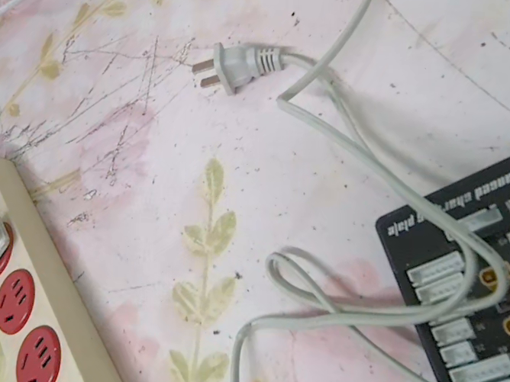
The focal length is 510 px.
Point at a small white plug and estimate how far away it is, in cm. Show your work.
Pixel: (236, 64)
Edge pixels: (192, 67), (272, 71)
Apparent size = √((272 − 192)² + (71 − 67)²) = 80 px
Real size ≈ 4.6 cm
Depth = focal length × real size ÷ apparent size = 510 × 4.6 ÷ 80 = 29.3 cm
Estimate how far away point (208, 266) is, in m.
0.28
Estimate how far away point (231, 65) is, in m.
0.29
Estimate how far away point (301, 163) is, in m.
0.27
